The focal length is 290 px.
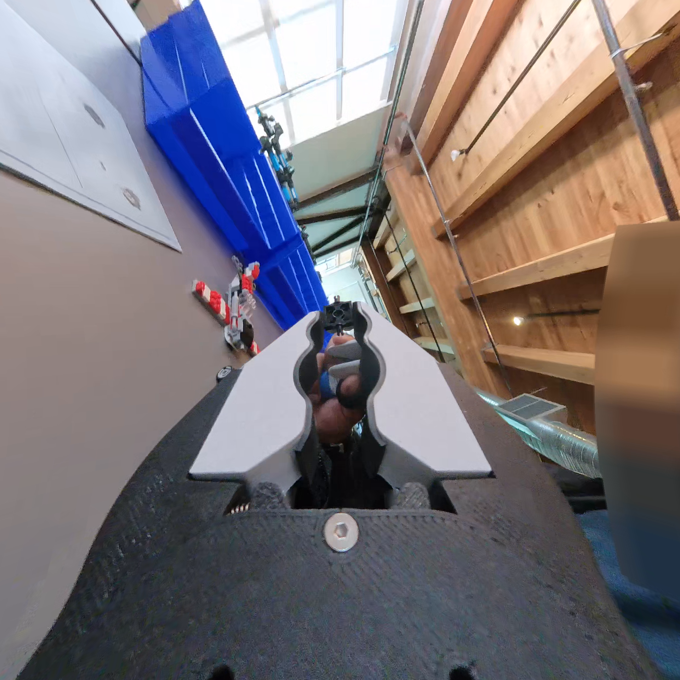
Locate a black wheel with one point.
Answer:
(222, 372)

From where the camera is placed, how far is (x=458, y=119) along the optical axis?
149.16 inches

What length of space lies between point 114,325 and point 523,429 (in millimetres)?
3983

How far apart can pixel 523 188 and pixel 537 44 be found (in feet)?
3.90

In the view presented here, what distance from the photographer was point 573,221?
9.240 feet

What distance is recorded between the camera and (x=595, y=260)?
2.44 meters

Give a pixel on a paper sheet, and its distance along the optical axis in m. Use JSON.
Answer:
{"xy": [55, 129], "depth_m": 0.158}

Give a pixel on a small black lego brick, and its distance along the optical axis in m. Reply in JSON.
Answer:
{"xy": [339, 319], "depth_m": 0.145}

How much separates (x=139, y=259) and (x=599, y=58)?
3059 millimetres

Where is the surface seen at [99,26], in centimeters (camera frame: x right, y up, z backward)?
(-23.7, 30.8, -28.0)

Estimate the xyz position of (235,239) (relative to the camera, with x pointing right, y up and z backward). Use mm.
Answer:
(-158, 152, -432)

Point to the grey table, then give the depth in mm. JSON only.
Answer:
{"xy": [92, 368], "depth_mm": 121}

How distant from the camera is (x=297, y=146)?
412.3cm

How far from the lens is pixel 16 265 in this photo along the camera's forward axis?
108 mm

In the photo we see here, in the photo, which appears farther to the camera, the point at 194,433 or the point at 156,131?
the point at 156,131

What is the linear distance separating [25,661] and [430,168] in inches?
230.66

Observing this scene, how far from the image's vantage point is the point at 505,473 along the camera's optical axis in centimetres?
6.3

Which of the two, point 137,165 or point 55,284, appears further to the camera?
point 137,165

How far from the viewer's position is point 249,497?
6.4cm

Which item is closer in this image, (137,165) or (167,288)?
(167,288)

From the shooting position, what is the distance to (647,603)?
8.85 inches
